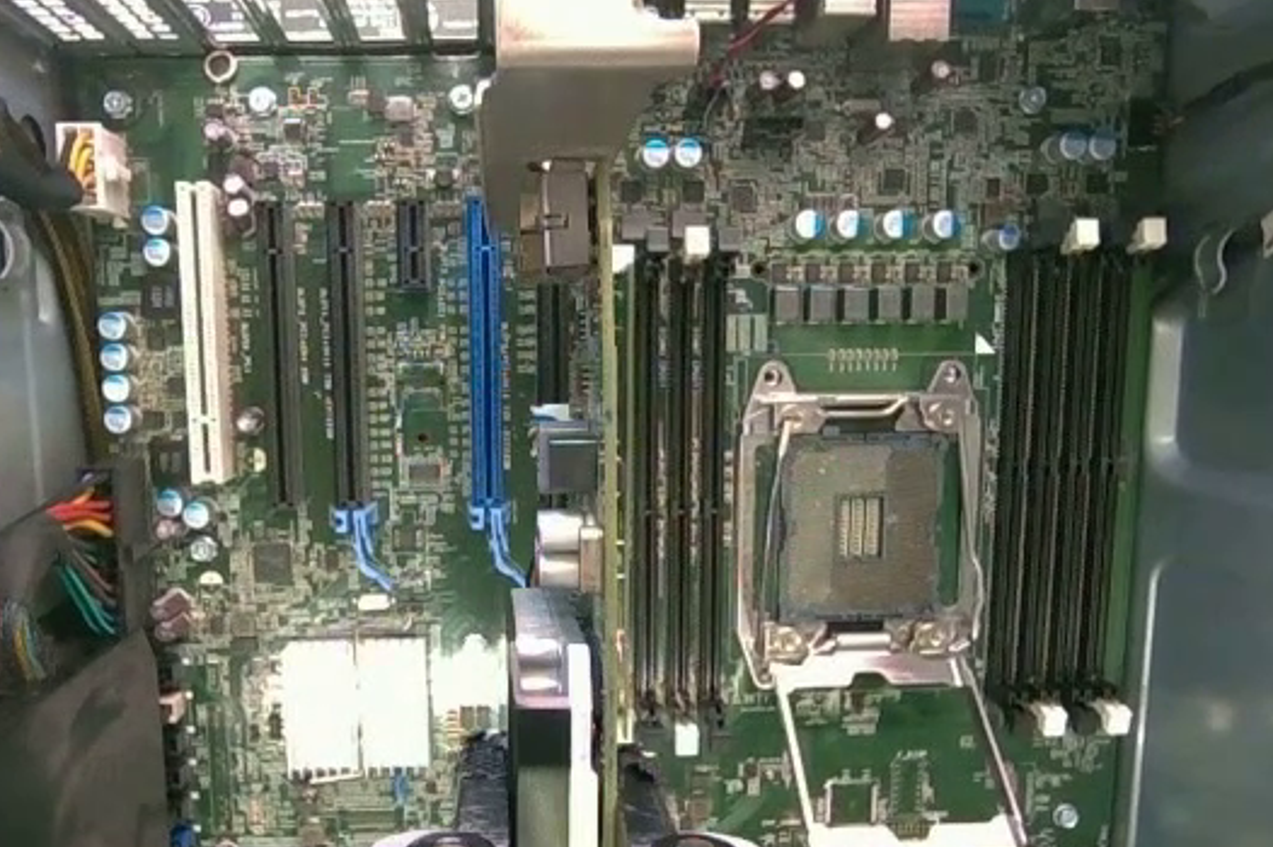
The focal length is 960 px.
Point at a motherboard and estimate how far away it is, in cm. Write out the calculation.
Location: (330, 361)
Opposite edges: (155, 519), (1135, 448)
Size in pixels = √((1135 − 155)² + (519 − 448)²) = 983 px
Actual size ≈ 30.4 cm
Depth = focal length × actual size / size in pixels = 960 × 30.4 / 983 = 29.7 cm
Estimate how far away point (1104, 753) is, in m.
0.311
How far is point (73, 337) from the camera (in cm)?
28.0
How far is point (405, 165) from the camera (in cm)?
28.0
